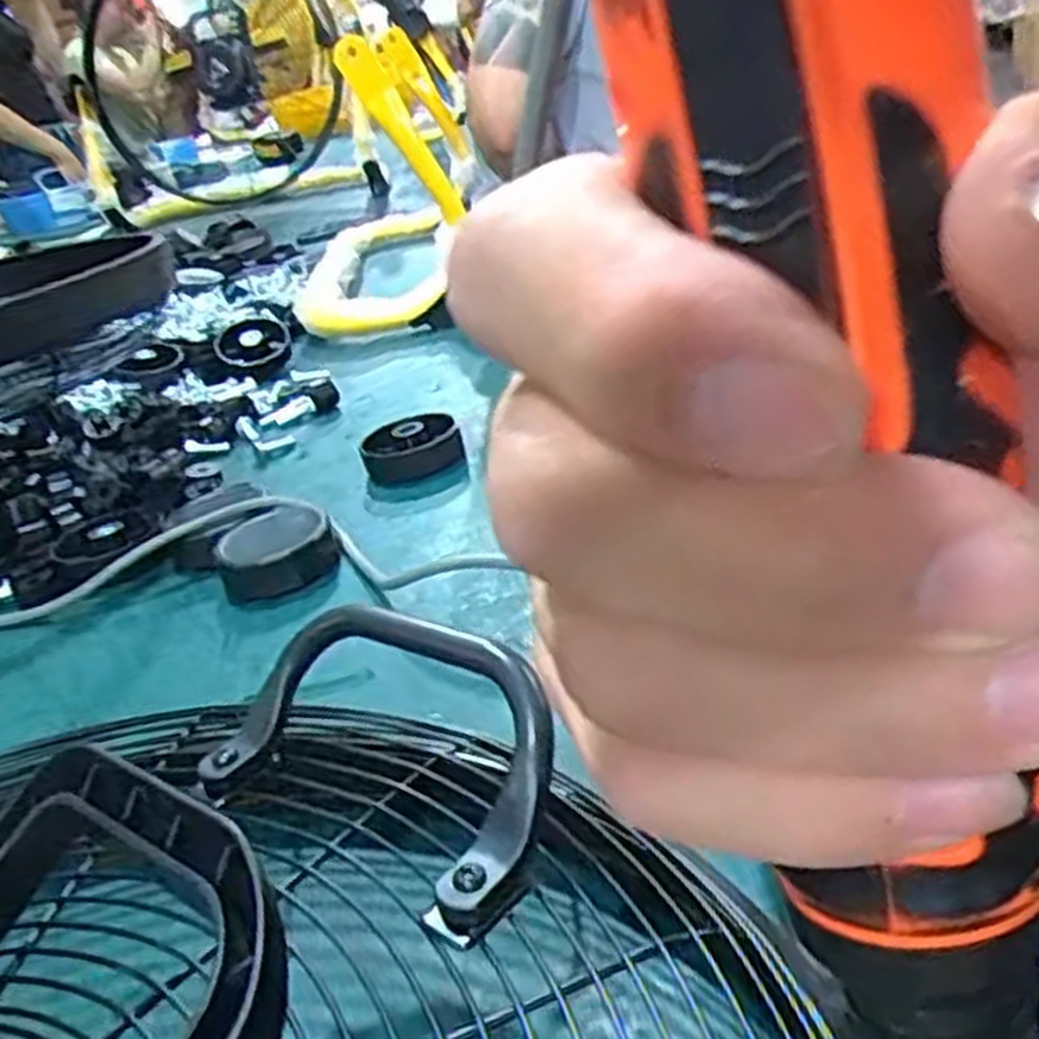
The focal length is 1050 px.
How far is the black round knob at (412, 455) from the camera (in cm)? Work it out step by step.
Endpoints: (362, 464), (461, 432)
Physical span ≈ 6.7 cm
Span in the image = √((461 - 362)² + (464 - 432)²) = 104 px
Distance from the camera = focal length × physical span / span in the image = 1050 × 6.7 / 104 = 67.6 cm
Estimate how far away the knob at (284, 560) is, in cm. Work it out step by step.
Endpoints: (217, 573), (332, 528)
Physical span ≈ 6.9 cm
Span in the image = √((332 - 217)² + (573 - 528)²) = 123 px
Distance from the camera = focal length × physical span / span in the image = 1050 × 6.9 / 123 = 58.9 cm
